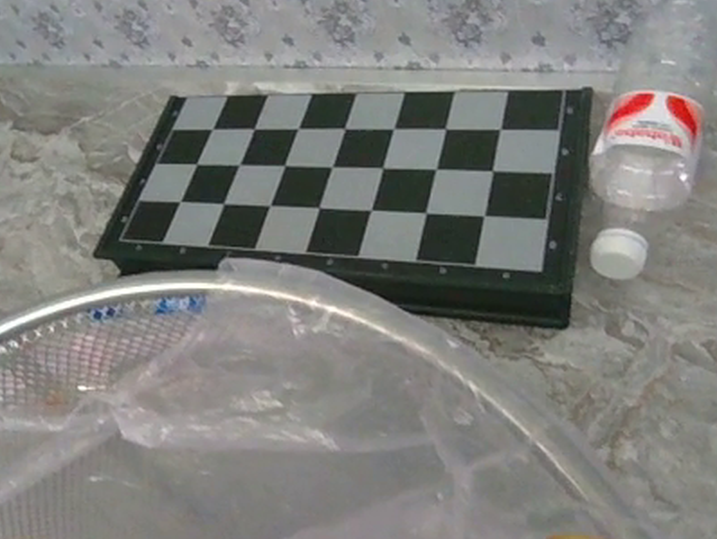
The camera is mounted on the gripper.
### Treating the picture as a map oriented with north at the top, which is further south: the white cap near column 617, row 249 or the bottle near column 644, row 159?
The white cap

### For a product photo, which of the bottle near column 644, row 159 or the white cap near column 617, row 249 would fit in the smaller light tent?
The white cap

### If a gripper is opened to exactly fit the bottle near column 644, row 159 and then used on the white cap near column 617, row 249, would the opening be too wide or too narrow?
Too wide

### Turn the image a quarter turn counterclockwise. Which of the bottle near column 644, row 159 or the white cap near column 617, row 249 would then be further right?
The white cap

